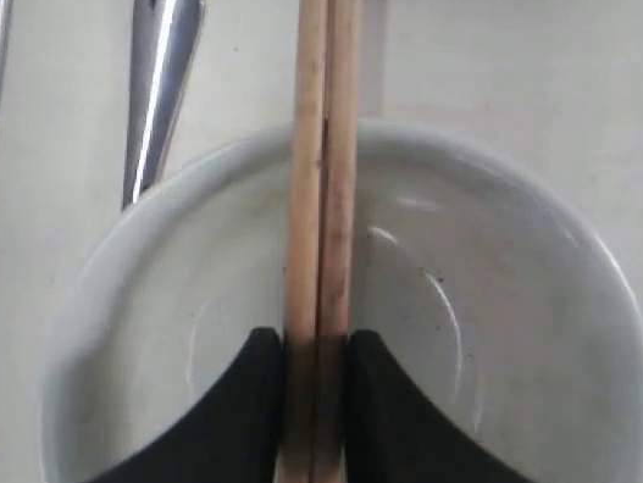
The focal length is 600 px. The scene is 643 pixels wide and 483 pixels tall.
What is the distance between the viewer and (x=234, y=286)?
0.574 feet

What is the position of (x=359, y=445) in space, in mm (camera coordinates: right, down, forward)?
(6, 32, 95)

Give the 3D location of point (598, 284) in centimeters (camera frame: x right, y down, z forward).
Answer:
(5.9, 0.9, 13.3)

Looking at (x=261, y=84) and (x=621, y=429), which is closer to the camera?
(x=621, y=429)

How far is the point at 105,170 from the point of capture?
17.3cm

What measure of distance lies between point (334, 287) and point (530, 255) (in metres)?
0.058

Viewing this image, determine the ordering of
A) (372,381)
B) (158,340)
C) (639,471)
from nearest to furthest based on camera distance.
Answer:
(372,381)
(639,471)
(158,340)

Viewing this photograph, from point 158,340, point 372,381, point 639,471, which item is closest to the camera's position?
point 372,381

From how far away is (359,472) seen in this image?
97 mm

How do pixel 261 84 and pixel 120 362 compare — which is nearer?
pixel 120 362

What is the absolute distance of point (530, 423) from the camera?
0.524 ft

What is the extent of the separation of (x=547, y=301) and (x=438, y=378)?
0.042 metres

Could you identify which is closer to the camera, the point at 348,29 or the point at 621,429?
the point at 348,29

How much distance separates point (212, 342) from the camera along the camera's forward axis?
0.177 metres

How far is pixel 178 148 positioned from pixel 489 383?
11.1 centimetres

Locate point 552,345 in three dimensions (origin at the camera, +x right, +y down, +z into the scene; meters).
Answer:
(0.057, 0.026, 0.152)

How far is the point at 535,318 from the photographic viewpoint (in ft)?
0.511

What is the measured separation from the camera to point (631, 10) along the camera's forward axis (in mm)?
175

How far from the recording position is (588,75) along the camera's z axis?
0.579 ft

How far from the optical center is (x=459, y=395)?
17.5cm

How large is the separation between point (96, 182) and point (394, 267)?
0.090 m

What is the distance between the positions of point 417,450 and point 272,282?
4.00 inches

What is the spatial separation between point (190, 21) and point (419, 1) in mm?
66
